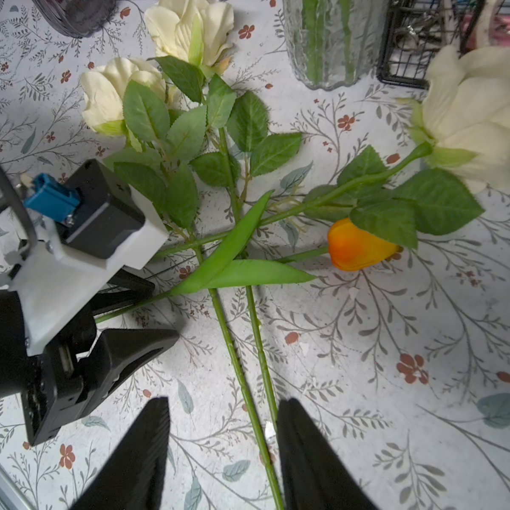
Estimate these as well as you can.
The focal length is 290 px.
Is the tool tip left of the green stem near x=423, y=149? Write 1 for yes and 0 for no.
1
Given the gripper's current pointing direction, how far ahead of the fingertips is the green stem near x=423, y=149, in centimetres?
14.1 centimetres along the approach axis.
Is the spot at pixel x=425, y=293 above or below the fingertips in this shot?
The spot at pixel x=425, y=293 appears above the fingertips in the shot.
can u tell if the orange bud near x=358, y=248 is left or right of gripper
Should be right.
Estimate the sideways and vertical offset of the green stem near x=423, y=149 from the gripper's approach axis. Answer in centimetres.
It's 13.3 centimetres right and 5.8 centimetres up in the gripper's frame.
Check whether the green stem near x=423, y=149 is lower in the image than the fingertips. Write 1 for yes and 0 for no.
0.
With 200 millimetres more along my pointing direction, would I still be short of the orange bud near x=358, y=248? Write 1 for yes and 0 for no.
0
